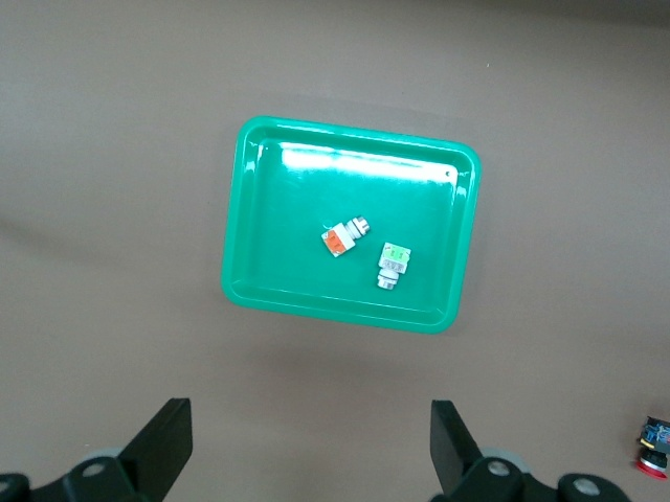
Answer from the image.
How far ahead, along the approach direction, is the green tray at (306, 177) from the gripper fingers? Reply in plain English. Around 426 millimetres forward.
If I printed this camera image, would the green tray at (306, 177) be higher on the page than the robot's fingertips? Yes.
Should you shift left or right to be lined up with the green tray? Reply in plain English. Left, I think.
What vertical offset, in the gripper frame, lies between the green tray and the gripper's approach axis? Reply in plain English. Around 137 millimetres up, I think.
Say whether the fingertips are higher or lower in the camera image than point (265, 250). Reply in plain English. The fingertips are lower in the camera image.
